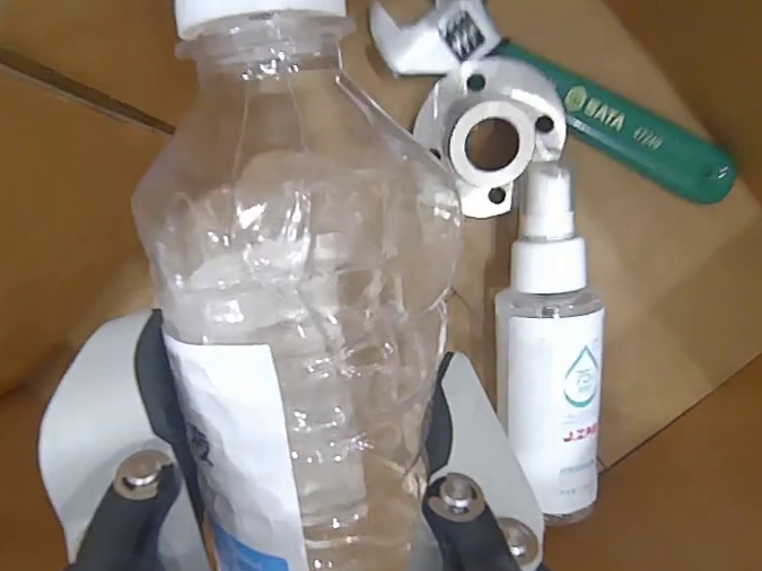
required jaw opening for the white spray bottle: 3.8 centimeters
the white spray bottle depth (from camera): 19.5 centimeters
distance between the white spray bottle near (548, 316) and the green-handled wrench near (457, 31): 11.0 centimeters
